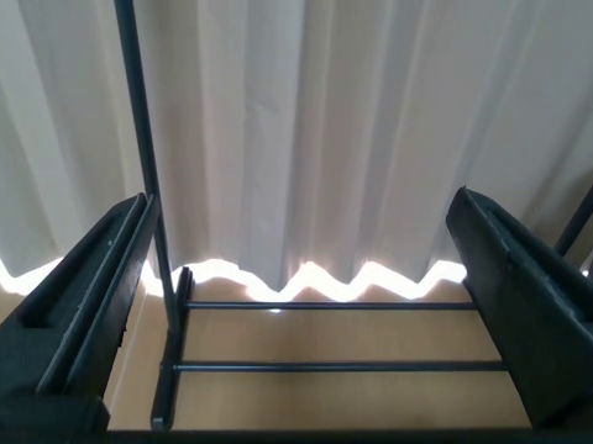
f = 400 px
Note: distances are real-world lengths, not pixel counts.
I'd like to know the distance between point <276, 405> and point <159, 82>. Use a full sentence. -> From point <276, 405> to point <159, 82> it is 65 centimeters.
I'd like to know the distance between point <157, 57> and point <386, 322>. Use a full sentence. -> From point <157, 57> to point <386, 322> it is 74 centimeters.
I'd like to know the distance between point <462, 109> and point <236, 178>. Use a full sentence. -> From point <462, 109> to point <236, 178> it is 46 centimeters.
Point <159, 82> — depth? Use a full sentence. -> The estimated depth of point <159, 82> from the camera is 69 centimeters.
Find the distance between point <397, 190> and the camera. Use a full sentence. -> Point <397, 190> sits 89 centimeters from the camera.
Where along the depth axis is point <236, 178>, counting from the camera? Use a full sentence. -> In camera coordinates, point <236, 178> has a depth of 87 centimeters.
